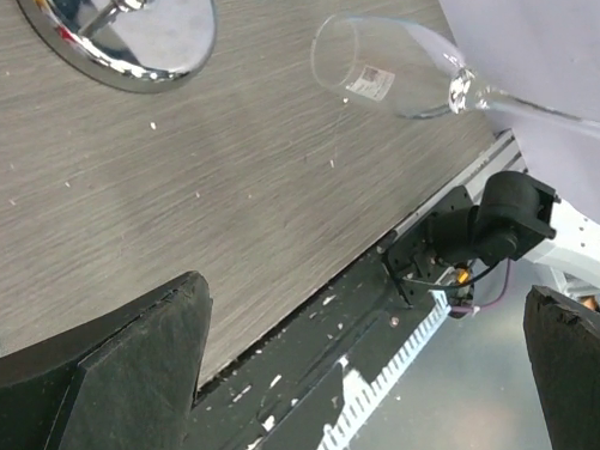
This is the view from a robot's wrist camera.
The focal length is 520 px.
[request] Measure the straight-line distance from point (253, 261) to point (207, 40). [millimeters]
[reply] 189
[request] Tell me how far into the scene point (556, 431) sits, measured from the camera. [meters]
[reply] 0.116
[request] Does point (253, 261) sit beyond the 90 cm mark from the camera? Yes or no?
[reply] no
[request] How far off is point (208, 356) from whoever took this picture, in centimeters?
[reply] 41.4
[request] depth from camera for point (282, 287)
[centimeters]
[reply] 46.9
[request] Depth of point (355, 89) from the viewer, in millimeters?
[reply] 322
